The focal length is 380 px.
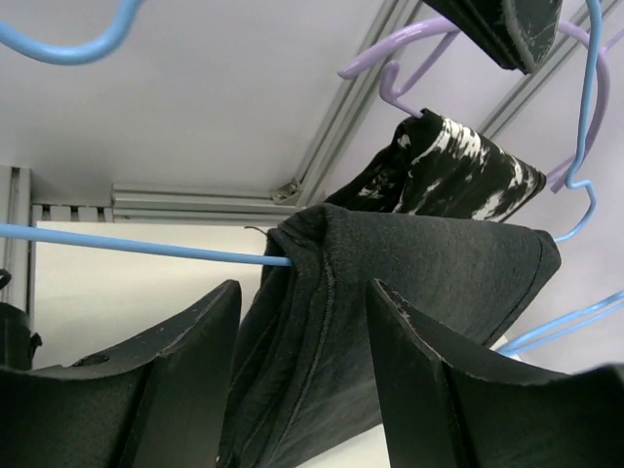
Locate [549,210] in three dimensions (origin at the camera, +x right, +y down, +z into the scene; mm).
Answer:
(415, -48, 661)

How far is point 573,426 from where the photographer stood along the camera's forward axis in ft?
0.128

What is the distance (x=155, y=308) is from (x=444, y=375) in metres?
0.413

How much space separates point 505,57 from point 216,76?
0.412m

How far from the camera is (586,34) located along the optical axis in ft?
0.916

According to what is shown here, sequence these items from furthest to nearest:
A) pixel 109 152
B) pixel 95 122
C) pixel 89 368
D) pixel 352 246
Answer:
pixel 109 152 → pixel 95 122 → pixel 352 246 → pixel 89 368

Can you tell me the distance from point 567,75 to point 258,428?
0.731 metres

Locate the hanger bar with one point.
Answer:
[146,247]

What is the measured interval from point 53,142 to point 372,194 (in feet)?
1.257

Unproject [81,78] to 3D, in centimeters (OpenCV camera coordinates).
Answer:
(-24.9, -17.1, 40.7)

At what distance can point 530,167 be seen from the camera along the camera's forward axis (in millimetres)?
422

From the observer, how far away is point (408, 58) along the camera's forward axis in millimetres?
531

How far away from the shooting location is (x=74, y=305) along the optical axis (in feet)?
1.270

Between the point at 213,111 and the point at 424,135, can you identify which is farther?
the point at 213,111

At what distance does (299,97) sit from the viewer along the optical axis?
542 mm

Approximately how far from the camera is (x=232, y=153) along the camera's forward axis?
0.573 meters

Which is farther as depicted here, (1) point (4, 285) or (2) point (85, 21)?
(2) point (85, 21)

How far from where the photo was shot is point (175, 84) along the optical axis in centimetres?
45.4
